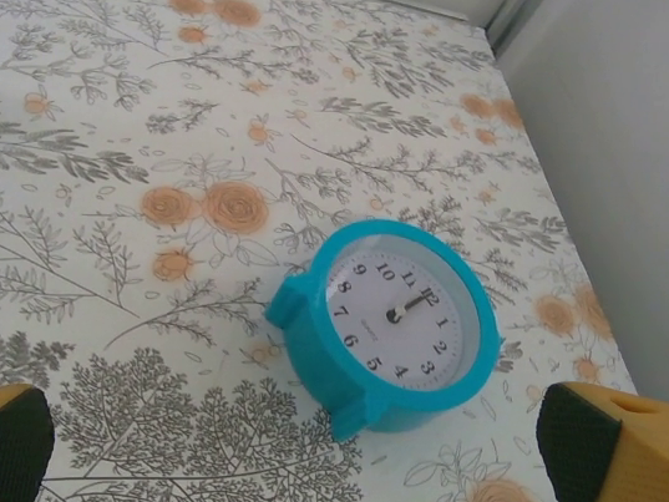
* **fingertips to the teal alarm clock seen at 398,325 along approach axis (cm):** 14
* **fingertip-to-teal alarm clock seen at 398,325 lateral offset (cm):** right 5
